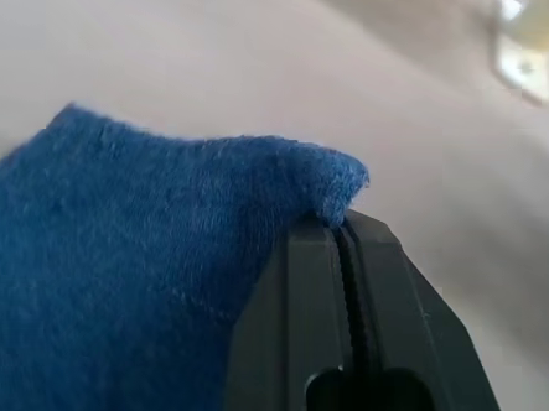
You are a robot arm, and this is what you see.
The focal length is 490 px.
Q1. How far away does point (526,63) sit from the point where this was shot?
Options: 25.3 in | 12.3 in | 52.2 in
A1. 12.3 in

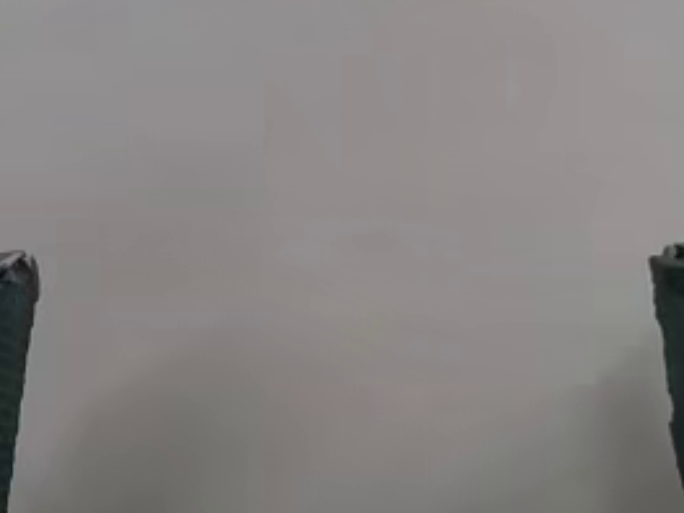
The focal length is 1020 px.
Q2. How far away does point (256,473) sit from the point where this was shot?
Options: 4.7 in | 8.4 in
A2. 4.7 in

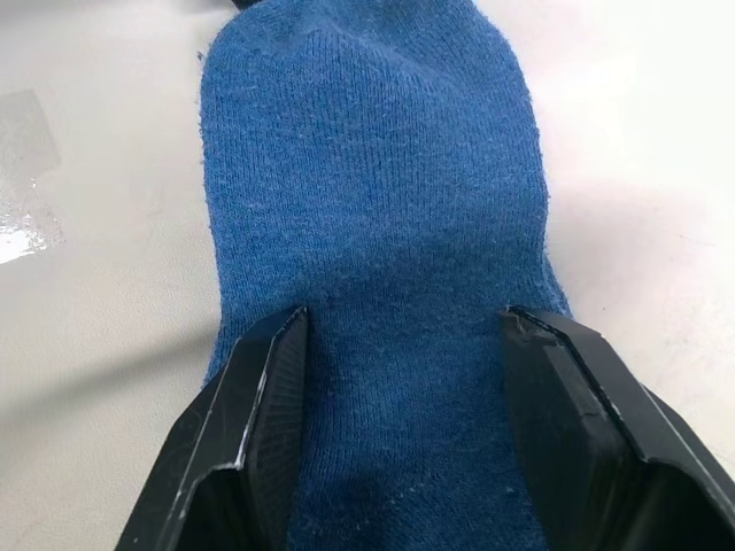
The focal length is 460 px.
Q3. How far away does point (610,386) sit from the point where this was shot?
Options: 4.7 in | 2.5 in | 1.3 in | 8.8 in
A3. 2.5 in

